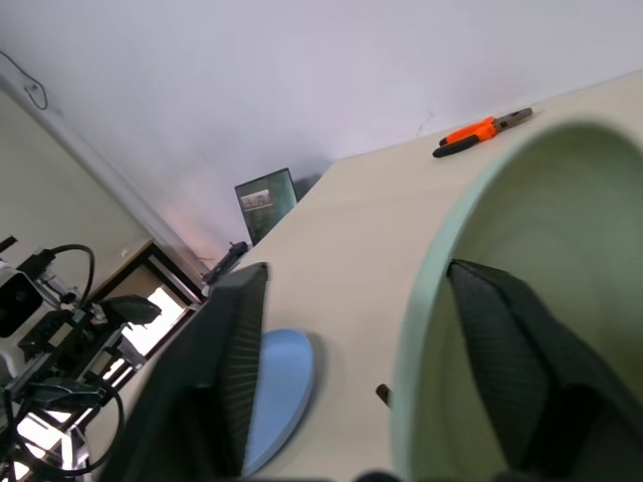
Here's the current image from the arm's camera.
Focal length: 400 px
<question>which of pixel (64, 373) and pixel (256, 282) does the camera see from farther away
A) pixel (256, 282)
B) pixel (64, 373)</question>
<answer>B</answer>
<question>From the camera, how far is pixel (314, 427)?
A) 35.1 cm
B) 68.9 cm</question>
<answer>A</answer>
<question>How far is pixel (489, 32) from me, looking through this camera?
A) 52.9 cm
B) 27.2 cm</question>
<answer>A</answer>
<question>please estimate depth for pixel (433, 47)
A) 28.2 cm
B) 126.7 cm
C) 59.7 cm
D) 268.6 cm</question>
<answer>C</answer>
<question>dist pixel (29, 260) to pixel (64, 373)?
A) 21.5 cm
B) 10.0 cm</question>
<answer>B</answer>
